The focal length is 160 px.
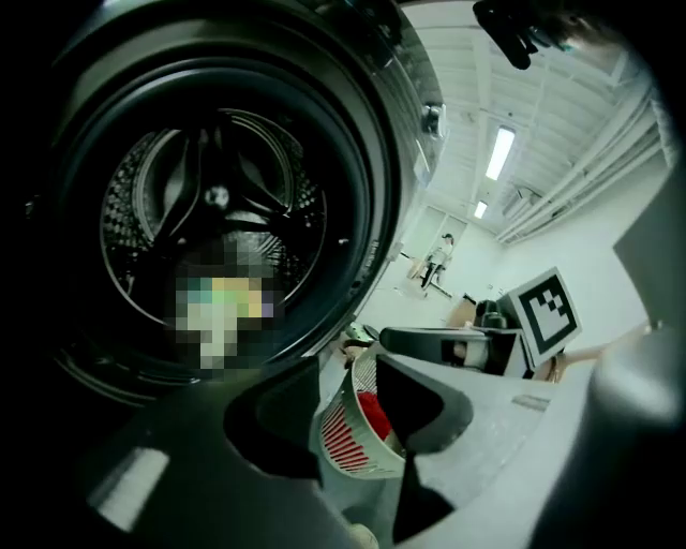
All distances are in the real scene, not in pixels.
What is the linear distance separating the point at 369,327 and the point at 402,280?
2.404 meters

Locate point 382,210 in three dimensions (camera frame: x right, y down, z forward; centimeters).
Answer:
(5.3, -9.6, 22.1)

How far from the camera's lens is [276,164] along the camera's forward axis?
0.421m

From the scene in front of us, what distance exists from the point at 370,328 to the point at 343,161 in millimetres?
1049

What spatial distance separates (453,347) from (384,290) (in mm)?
2574

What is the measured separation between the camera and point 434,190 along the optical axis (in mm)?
3974

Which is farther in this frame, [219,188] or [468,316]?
[468,316]

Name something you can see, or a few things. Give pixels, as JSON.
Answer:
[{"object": "laundry basket", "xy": [344, 435]}, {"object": "red garment", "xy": [369, 413]}]

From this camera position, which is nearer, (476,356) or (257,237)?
(476,356)

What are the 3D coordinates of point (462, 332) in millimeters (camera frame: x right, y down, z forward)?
(103, 50, 120)

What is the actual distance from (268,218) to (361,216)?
0.443 meters

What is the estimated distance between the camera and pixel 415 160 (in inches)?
7.49

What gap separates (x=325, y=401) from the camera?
1.449ft

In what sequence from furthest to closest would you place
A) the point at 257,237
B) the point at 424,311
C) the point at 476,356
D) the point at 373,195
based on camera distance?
the point at 424,311, the point at 257,237, the point at 373,195, the point at 476,356

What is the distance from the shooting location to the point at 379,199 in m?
0.206

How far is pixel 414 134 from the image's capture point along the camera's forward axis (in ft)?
0.524

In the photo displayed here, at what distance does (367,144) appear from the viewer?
5.64 inches

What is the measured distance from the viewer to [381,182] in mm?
188
